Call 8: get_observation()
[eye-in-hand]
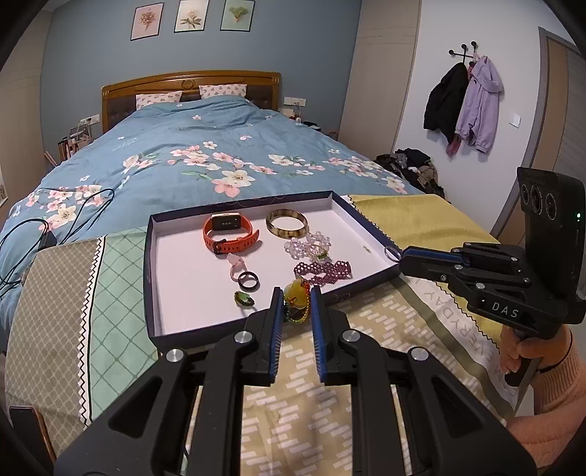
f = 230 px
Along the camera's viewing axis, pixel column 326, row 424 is 130 mm out.
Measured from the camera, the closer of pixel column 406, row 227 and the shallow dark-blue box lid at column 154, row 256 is the shallow dark-blue box lid at column 154, row 256.
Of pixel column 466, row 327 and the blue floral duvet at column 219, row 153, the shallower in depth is pixel column 466, row 327.
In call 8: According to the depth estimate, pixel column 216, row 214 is 292 mm from the camera.
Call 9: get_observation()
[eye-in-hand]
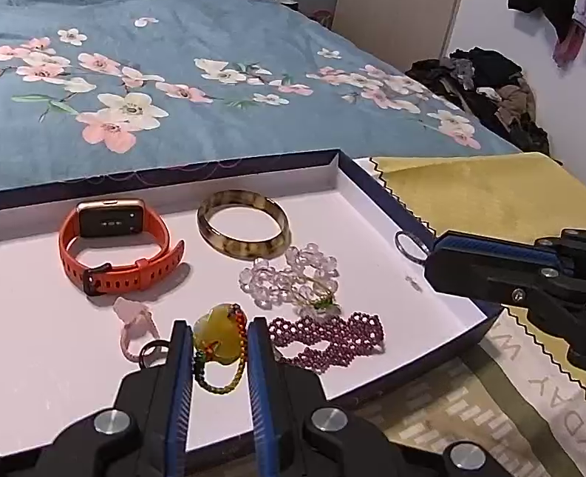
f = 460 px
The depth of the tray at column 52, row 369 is 191 mm.
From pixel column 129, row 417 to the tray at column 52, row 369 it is 144 mm.
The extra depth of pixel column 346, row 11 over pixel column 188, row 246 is 2200 mm.
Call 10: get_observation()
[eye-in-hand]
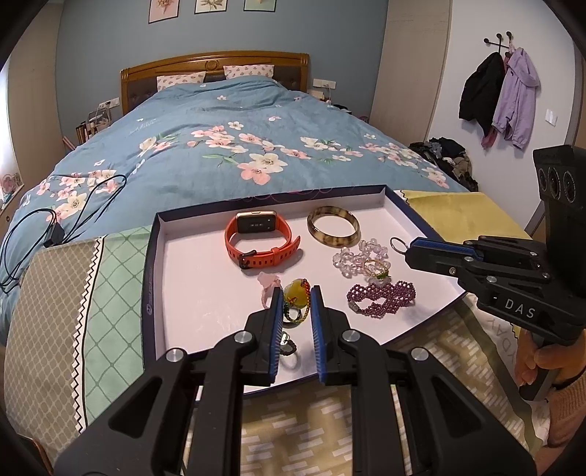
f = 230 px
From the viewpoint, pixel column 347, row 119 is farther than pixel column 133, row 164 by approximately 565 mm.
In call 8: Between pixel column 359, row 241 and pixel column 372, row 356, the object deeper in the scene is pixel column 359, row 241.
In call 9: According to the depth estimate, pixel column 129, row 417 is 77 mm from the camera.
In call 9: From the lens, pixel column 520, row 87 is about 1571 mm away.
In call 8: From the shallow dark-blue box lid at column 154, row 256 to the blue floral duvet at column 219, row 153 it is 627 mm.
